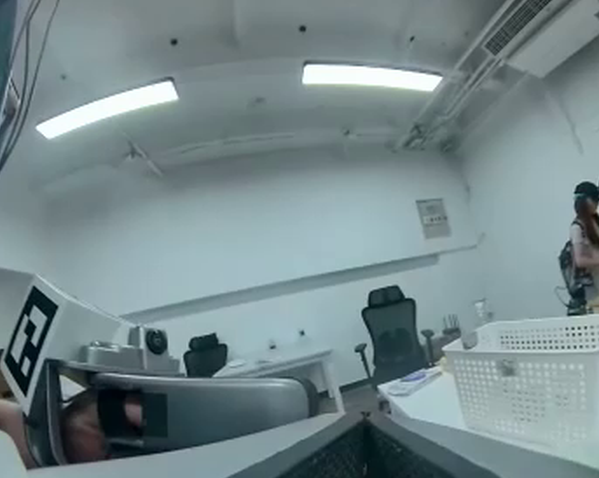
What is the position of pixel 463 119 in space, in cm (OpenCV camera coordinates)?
(216.4, -177.0, 314.7)

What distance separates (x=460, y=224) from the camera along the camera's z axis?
10.846 ft

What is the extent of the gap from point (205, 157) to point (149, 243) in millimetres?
1226

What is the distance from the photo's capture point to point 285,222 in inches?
128.09

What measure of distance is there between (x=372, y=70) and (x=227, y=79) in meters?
1.388

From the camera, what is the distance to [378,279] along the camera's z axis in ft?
10.291

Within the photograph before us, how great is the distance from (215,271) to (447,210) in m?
3.143

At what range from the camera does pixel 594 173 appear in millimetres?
1517

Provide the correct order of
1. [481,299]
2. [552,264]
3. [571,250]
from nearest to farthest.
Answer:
[571,250] → [552,264] → [481,299]

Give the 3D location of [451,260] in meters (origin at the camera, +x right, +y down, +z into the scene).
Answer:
(2.050, 0.250, 3.200)

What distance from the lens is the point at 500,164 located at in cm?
272.2

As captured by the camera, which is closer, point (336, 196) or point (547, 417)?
point (547, 417)

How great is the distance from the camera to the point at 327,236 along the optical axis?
3223 millimetres

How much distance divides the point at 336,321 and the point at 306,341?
441mm

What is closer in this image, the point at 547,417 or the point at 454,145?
the point at 547,417

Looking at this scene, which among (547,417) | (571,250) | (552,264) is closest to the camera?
(547,417)

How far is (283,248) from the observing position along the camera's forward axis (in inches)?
124.82

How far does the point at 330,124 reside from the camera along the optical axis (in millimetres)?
3165

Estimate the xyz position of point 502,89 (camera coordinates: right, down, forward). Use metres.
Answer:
(2.258, -1.921, 2.436)

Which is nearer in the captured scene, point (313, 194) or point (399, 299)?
point (399, 299)

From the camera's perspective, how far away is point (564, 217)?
6.177ft

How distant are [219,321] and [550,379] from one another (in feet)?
10.215

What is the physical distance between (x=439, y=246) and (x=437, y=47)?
2.393 m
